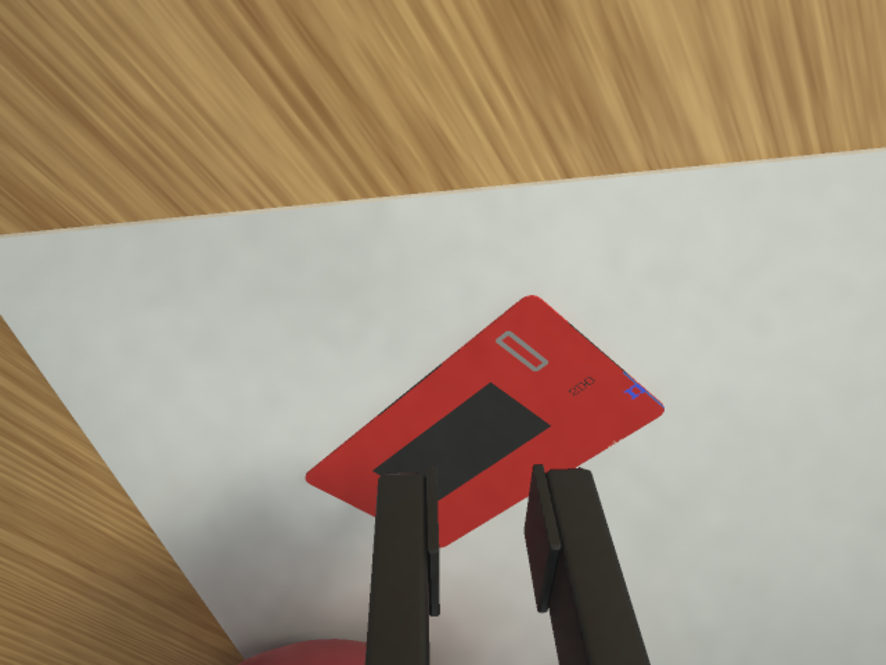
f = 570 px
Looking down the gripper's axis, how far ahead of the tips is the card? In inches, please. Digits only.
1.4
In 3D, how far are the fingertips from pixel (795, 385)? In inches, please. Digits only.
3.5
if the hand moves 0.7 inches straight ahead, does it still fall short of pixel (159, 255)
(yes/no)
Yes.
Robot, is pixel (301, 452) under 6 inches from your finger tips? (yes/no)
Yes.
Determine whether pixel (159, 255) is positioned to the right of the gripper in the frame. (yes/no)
No.
